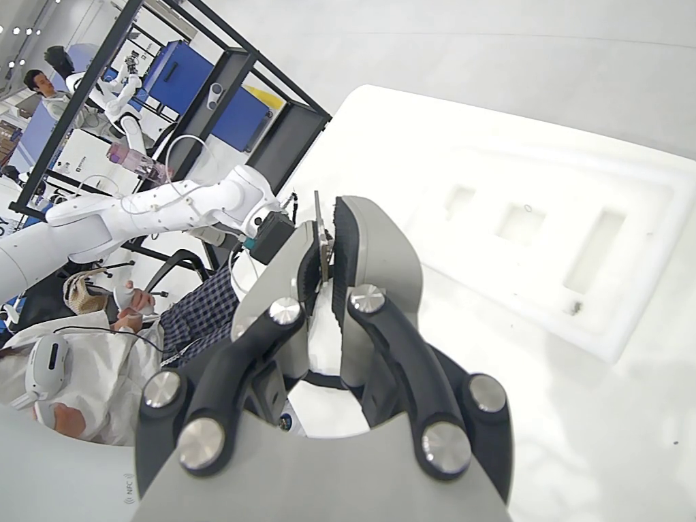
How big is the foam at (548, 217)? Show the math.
Physical span ≈ 31.8 cm
Edges: (437, 162), (661, 274)
Span in the image = √((661 − 437)² + (274 − 162)²) = 250 px
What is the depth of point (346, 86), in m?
1.945
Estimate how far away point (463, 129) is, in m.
0.535
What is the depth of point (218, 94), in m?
1.127
